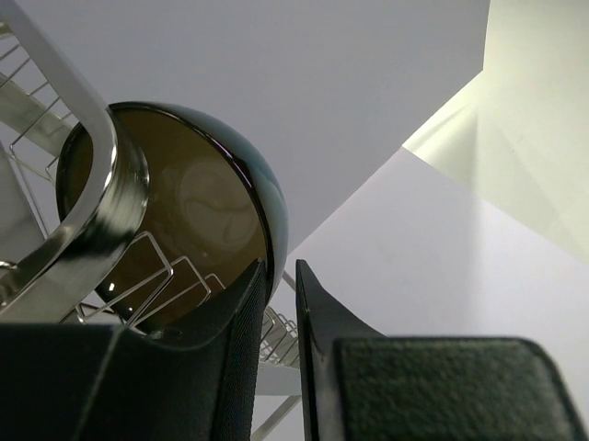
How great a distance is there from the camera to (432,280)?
806 mm

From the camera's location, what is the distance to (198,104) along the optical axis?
54.2 cm

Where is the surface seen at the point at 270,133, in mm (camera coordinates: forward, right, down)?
(667, -43, -165)

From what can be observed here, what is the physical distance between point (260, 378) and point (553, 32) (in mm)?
1306

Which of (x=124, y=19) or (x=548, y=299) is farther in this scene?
(x=548, y=299)

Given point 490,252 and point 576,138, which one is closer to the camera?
point 490,252

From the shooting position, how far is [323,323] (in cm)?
8.1

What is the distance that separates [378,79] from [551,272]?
54.3cm

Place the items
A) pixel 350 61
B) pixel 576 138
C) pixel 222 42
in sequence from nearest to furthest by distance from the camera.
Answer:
pixel 222 42
pixel 350 61
pixel 576 138

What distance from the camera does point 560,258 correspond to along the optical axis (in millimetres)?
750

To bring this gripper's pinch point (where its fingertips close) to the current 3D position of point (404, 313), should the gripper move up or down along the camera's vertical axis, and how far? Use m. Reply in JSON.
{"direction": "down", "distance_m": 0.183}

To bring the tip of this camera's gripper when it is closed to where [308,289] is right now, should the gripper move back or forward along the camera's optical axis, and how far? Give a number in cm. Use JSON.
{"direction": "back", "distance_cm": 4.3}

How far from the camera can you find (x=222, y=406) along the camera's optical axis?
65 millimetres

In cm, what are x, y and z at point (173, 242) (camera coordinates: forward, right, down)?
(21.7, -7.2, 1.2)

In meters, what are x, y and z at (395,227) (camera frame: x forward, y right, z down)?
(0.891, 0.253, 0.011)

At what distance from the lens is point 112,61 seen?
17.27 inches

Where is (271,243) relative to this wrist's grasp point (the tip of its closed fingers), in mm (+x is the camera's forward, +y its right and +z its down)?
(29, -5, -8)

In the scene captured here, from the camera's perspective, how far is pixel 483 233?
0.820 m

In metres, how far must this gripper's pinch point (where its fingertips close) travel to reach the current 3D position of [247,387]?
0.062

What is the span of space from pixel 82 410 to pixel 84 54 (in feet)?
1.634

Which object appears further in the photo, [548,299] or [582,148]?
[582,148]

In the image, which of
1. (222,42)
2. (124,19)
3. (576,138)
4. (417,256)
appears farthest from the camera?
(576,138)

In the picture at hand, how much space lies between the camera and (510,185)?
2.986ft

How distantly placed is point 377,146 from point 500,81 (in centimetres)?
46.4

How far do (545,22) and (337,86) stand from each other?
2.722 feet

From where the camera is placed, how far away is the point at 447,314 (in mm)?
764

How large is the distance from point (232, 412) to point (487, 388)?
0.057 metres
